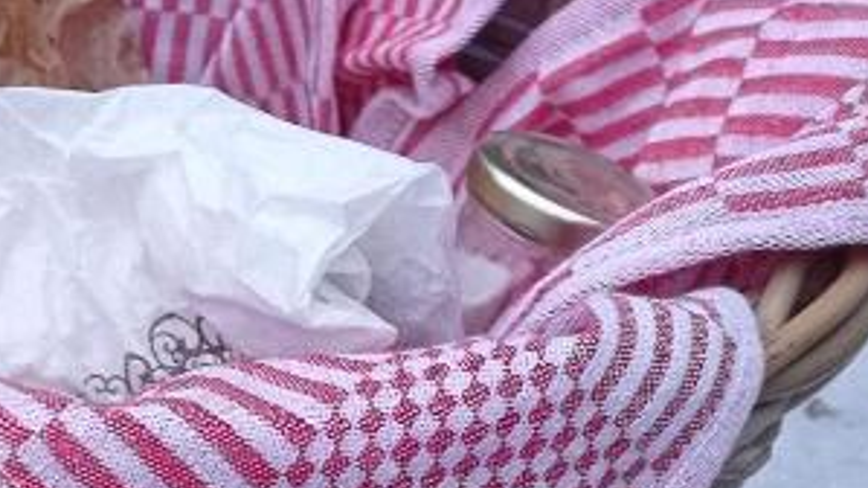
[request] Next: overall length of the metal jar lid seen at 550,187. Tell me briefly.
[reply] I'd guess 5.3 centimeters.
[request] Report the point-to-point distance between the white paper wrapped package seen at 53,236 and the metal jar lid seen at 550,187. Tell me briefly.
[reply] That's roughly 15.0 centimeters.
